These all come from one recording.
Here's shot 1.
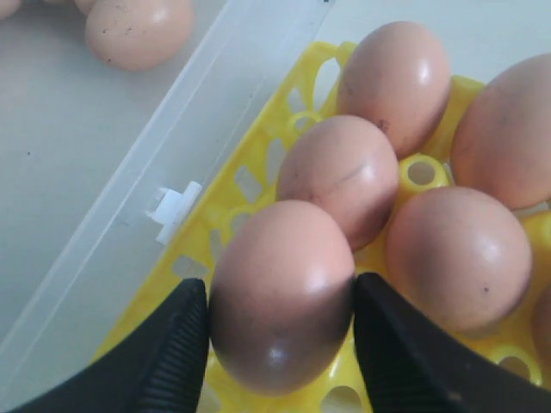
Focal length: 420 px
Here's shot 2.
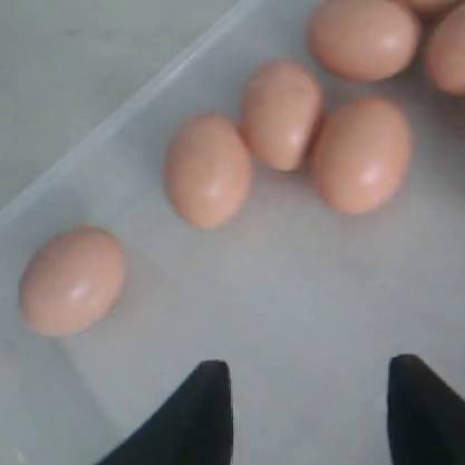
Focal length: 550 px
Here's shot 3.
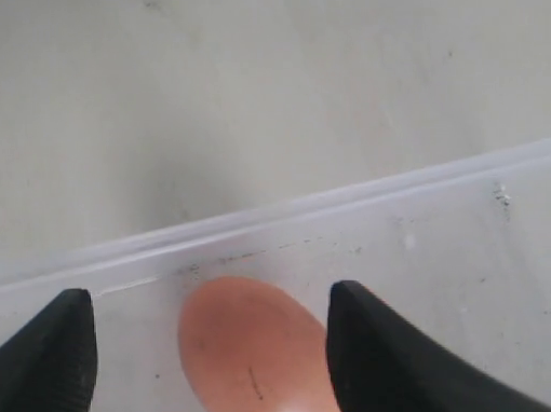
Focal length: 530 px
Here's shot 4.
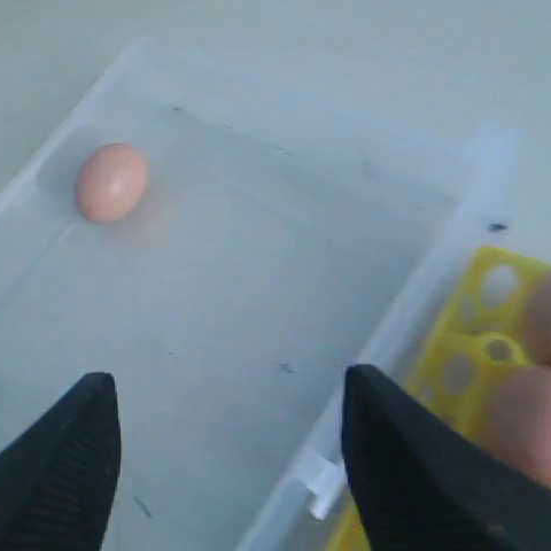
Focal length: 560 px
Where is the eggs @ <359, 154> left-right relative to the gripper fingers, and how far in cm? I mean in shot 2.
With respect to the gripper tips, the lateral displacement of the eggs @ <359, 154> is 2.5 centimeters to the right.

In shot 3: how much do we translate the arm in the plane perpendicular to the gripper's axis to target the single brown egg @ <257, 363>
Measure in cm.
Before approaching the single brown egg @ <257, 363>, the arm must first move 1.3 centimeters to the right and 2.4 centimeters down.

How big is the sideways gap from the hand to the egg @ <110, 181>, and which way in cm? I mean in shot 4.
To line the gripper up with the egg @ <110, 181>, it needs to move 6.7 centimeters to the left.

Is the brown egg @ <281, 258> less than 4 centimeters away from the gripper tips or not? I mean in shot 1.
yes

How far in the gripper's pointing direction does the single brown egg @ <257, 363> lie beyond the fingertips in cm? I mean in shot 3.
The gripper's remaining advance to be level with the single brown egg @ <257, 363> is 1.6 centimeters.

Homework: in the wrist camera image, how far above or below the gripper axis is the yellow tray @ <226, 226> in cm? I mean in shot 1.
In the end effector frame, the vertical misalignment between the approach axis and the yellow tray @ <226, 226> is 0.5 centimeters up.

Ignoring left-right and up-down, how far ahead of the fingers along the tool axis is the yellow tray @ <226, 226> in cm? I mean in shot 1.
Depth-wise, along the approach, the yellow tray @ <226, 226> lies in front of the fingers by 4.4 centimeters.

